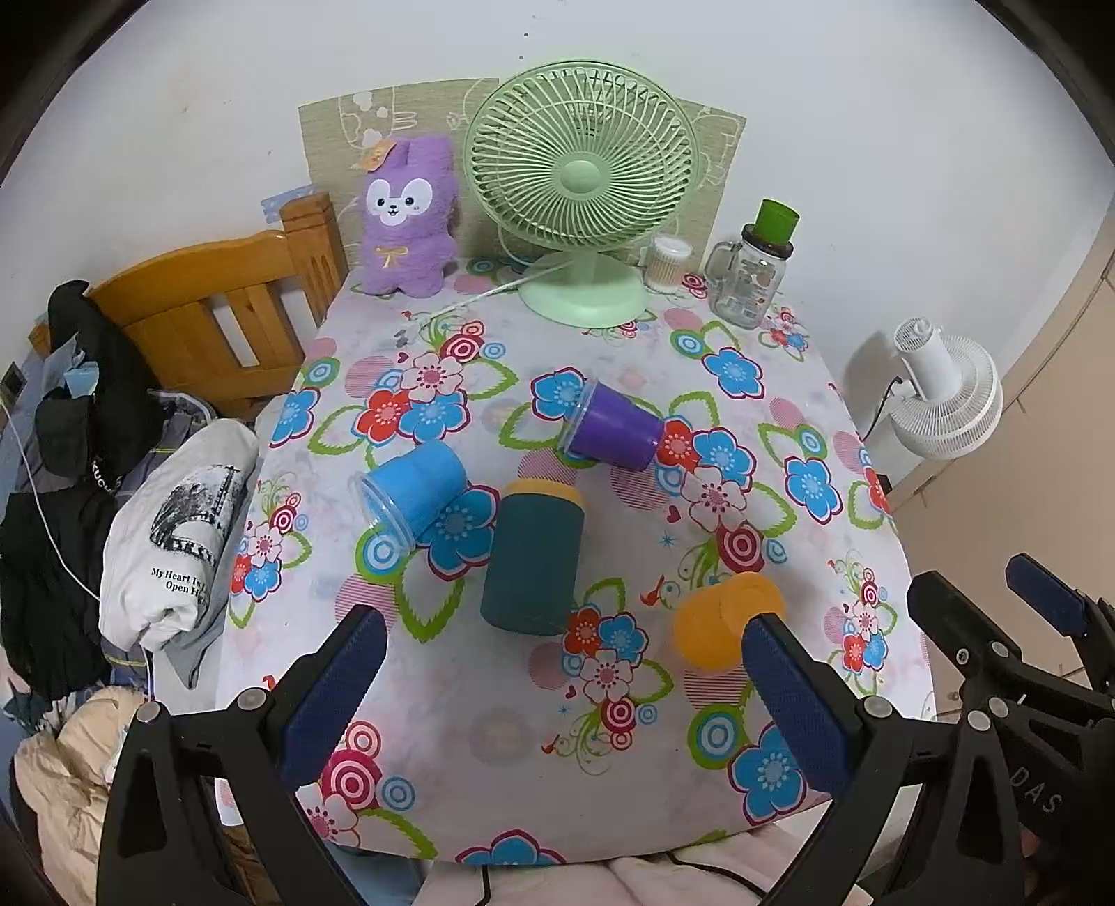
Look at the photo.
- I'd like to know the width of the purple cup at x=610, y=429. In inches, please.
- The purple cup at x=610, y=429: about 3.2 in.
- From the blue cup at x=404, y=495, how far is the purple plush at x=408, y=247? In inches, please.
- 13.9 in or so.
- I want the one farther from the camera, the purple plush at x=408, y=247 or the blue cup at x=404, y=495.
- My answer is the purple plush.
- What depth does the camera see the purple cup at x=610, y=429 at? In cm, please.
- Somewhere near 36.2 cm.
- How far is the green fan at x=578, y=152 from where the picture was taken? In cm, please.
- Depth: 28.6 cm.
